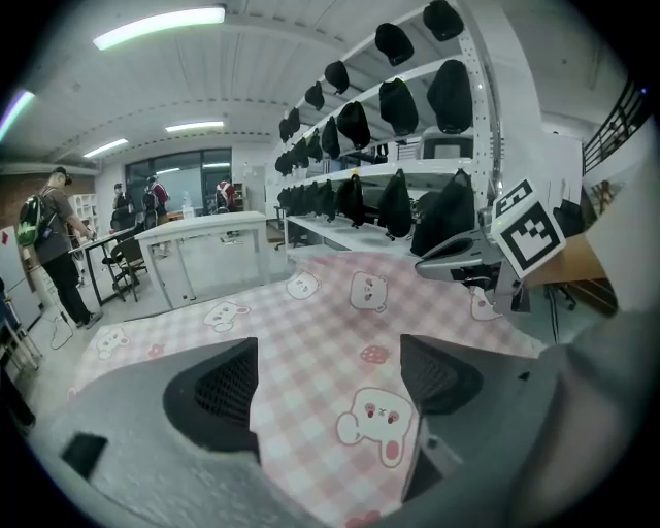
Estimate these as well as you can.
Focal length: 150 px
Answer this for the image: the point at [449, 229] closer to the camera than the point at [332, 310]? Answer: No.
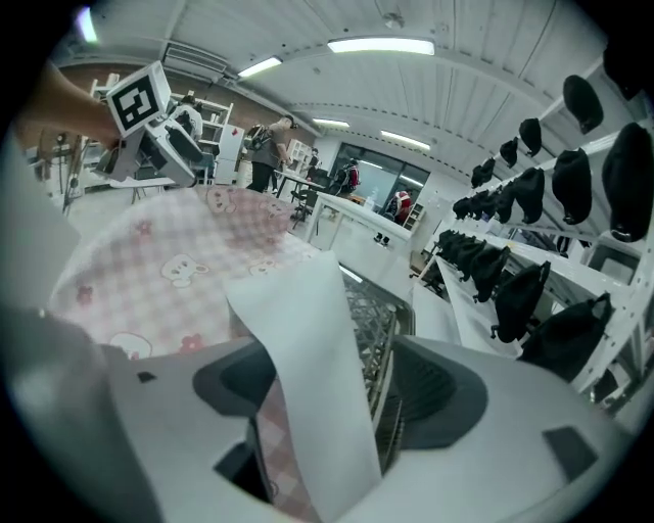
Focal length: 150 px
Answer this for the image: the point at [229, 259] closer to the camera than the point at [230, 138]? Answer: Yes.
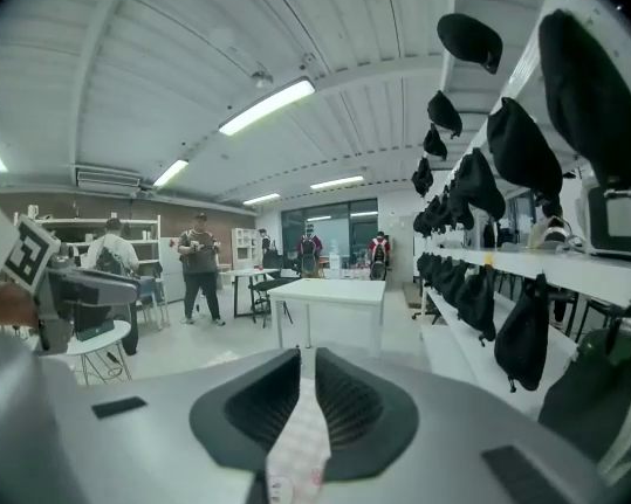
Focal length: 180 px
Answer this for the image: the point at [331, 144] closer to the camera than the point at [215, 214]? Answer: Yes.
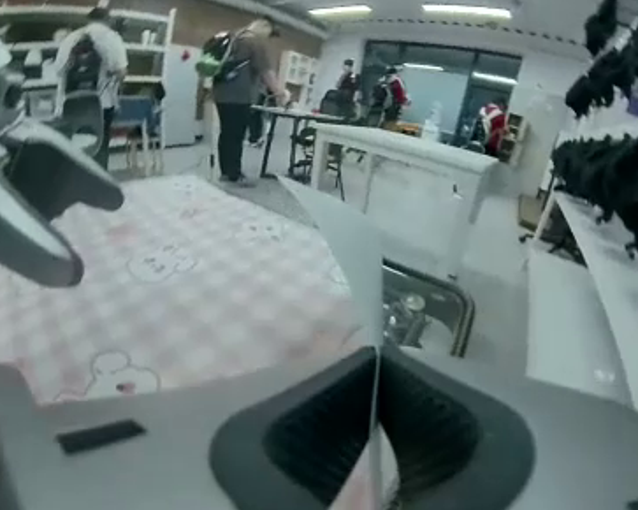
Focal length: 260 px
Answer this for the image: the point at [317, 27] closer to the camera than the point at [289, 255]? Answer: No.
